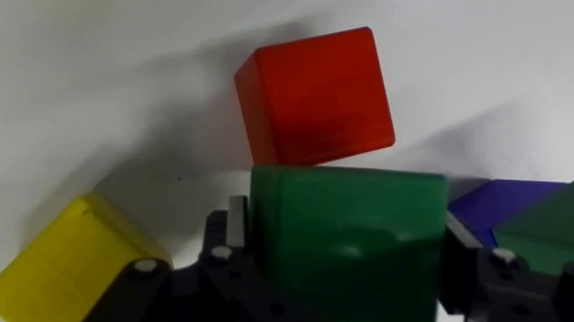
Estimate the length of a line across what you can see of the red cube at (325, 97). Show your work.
Actual size ≈ 6.2 cm
Endpoints: (244, 115), (384, 85)
Size in the image = √((384 − 244)² + (115 − 85)²) = 143 px
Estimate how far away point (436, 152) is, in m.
0.248
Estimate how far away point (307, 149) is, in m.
0.183
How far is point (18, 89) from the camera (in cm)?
21.1
